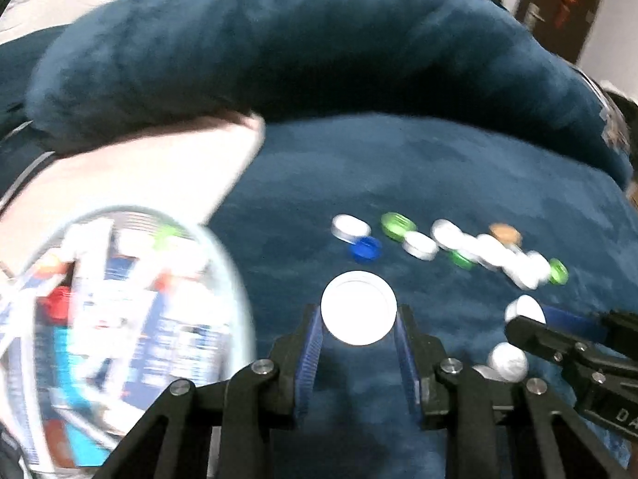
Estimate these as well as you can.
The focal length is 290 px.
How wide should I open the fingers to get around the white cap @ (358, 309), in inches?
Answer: It measures about 1.3 inches.
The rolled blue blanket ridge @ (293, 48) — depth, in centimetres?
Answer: Estimated at 35.5 centimetres.
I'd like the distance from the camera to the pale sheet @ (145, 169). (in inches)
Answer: Maybe 13.0 inches.
